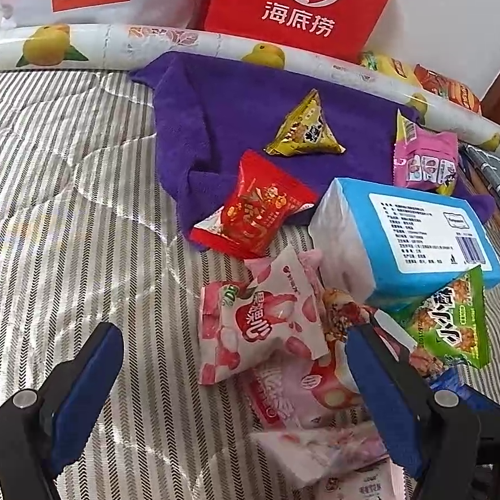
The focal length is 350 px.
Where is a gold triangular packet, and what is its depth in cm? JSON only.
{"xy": [306, 129], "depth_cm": 29.8}
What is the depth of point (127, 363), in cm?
17.6
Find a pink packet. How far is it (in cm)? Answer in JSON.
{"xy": [424, 159], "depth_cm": 32.8}
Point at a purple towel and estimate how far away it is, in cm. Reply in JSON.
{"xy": [241, 98], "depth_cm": 36.5}
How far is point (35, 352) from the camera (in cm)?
16.3
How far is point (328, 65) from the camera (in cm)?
38.6
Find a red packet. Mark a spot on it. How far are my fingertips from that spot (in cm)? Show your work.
Where the fingertips would meet: at (233, 326), depth ≈ 13.1 cm
Red packet: at (253, 211), depth ≈ 21.2 cm
Forward = object depth - fingertip depth = 21.2 - 13.1 = 8.1 cm
Right of the fingertips ≈ 1.2 cm
Down from the fingertips ≈ -5.0 cm
Total distance = √(forward² + right² + down²) = √(8.1² + 1.2² + (-5.0)²) = 9.6 cm
